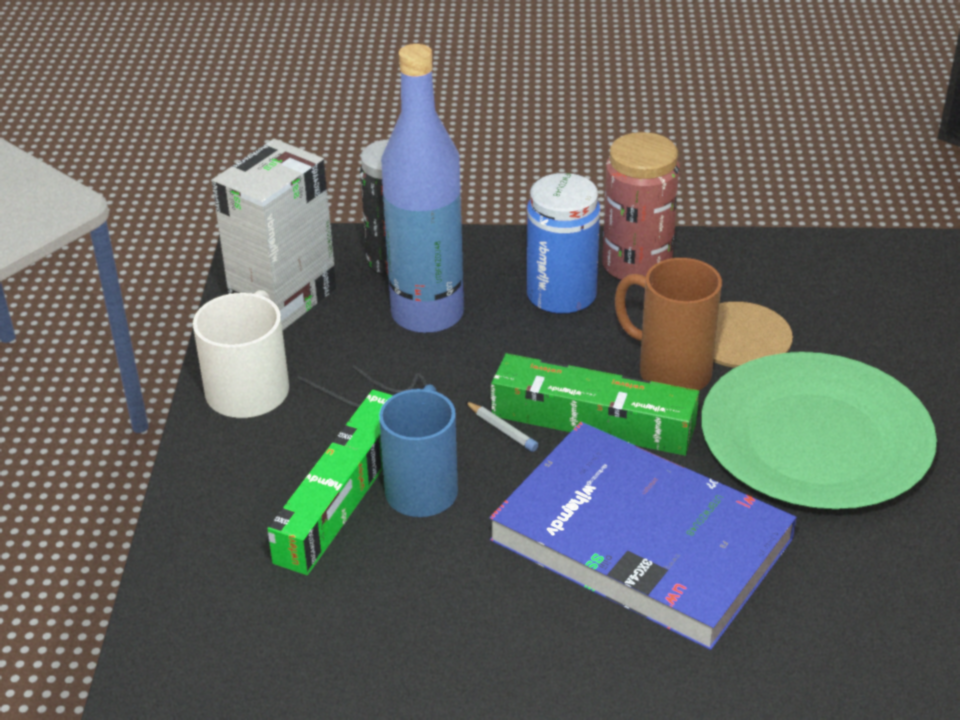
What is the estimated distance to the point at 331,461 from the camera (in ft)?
4.535

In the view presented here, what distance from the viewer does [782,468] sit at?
142.6 cm

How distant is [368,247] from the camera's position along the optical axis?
1655mm

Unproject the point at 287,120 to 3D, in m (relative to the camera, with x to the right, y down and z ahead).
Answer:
(-0.426, -0.530, 3.437)

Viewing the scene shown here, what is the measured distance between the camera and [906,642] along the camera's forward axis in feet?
4.176

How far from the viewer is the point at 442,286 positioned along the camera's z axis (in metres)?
1.561

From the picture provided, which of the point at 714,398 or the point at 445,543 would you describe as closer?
the point at 445,543

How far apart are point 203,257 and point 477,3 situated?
1.183 meters

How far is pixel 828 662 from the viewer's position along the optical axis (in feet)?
4.128

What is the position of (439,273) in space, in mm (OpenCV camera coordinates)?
(-40, -86, 1549)

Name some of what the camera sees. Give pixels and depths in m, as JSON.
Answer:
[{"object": "coaster", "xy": [749, 333], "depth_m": 1.577}]

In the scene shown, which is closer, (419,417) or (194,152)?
(419,417)

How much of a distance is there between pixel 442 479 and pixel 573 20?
2590mm

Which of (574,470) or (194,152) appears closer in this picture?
(574,470)

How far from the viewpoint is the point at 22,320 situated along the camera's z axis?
290.2 cm

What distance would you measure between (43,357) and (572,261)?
1538 millimetres

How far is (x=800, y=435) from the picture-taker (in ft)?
4.789

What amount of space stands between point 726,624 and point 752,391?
28.9 cm
